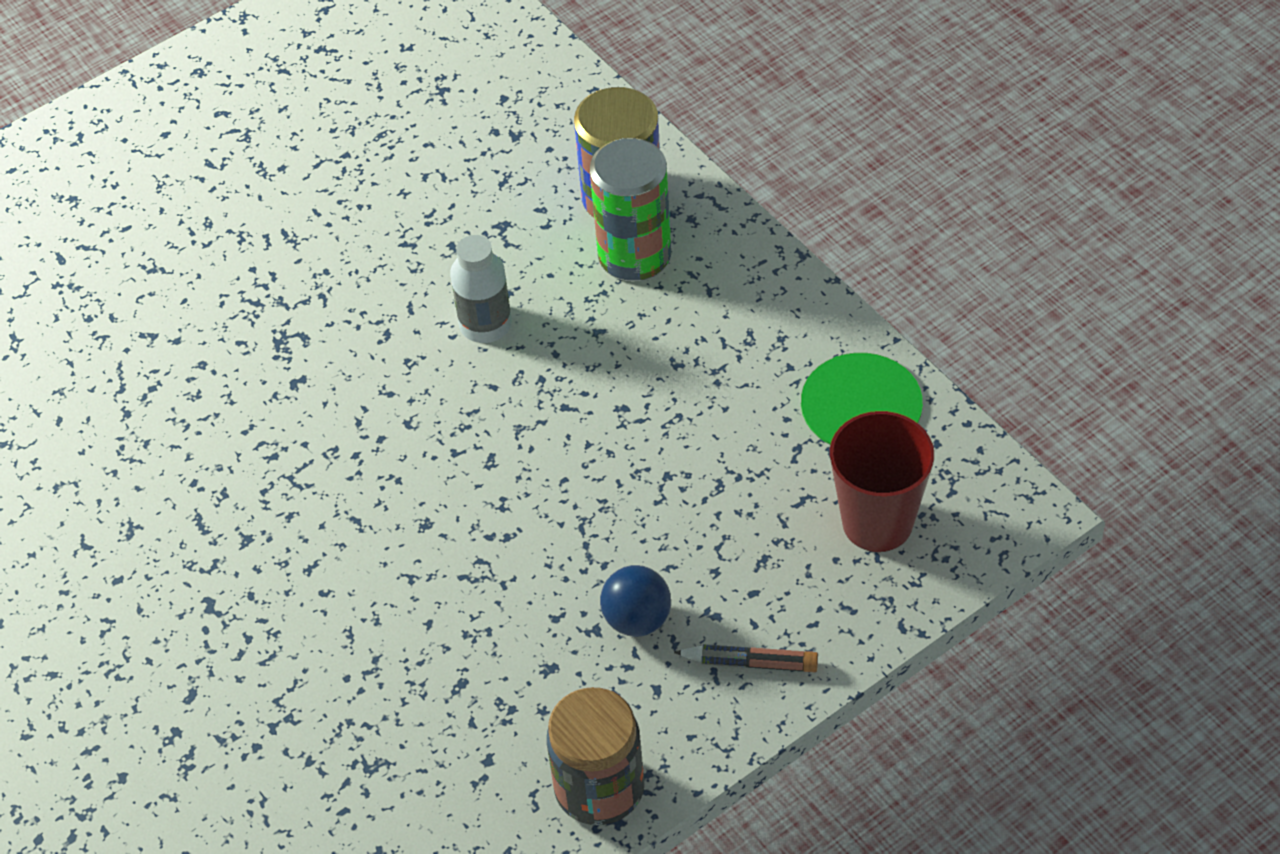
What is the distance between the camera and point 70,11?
3.59 metres

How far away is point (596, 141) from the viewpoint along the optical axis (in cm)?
208.9

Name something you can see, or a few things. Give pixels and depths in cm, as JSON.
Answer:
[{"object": "ball", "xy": [635, 600], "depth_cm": 187.6}, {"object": "cup", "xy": [880, 467], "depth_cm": 196.0}]

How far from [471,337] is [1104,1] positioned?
67.60 inches

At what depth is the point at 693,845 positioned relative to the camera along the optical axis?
2.74 metres

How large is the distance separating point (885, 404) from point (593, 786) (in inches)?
18.17

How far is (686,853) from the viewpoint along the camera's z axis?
273.3 centimetres

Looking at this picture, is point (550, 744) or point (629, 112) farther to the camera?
point (629, 112)

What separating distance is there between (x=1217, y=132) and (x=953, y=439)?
58.75 inches

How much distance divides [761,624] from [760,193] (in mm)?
1477

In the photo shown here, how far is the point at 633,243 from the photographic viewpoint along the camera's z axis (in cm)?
208.8

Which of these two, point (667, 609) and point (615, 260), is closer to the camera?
point (667, 609)

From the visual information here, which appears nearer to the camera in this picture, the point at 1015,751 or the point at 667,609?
the point at 667,609

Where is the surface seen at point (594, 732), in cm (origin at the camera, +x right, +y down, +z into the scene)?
(-3.3, 22.3, 175.6)

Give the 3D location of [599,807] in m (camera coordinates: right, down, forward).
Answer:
(-0.030, 0.283, 1.792)

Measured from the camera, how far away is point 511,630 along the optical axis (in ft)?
6.32

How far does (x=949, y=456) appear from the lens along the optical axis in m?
2.01

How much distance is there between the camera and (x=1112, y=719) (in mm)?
2809
